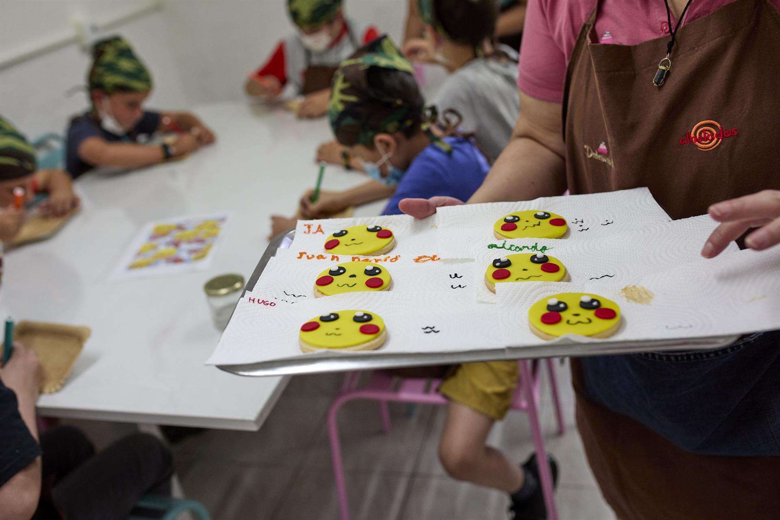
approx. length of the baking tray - 42.7 centimetres.
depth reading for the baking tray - 75.0 centimetres.
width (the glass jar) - 5.3 centimetres.
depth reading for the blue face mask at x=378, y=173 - 155.6 centimetres.
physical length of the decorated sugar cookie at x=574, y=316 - 7.6 centimetres.
